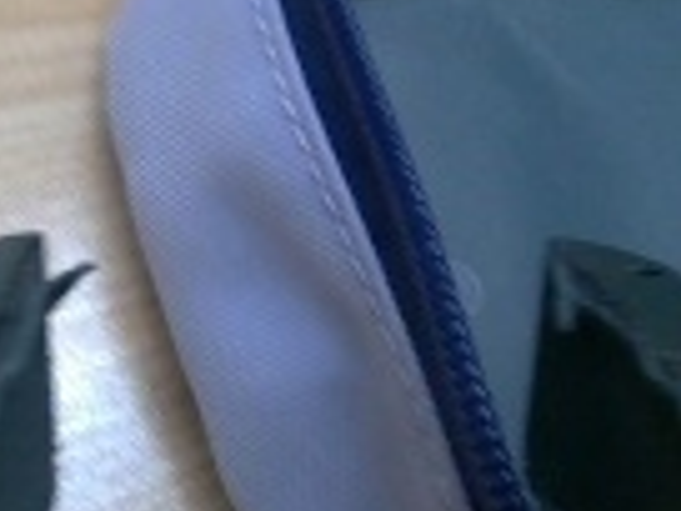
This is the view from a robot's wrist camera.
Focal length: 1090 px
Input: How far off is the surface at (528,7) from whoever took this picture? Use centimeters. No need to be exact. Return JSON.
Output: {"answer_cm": 16}
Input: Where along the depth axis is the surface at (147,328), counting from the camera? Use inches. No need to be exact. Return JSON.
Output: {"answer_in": 5}
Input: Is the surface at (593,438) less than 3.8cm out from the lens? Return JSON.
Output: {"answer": false}
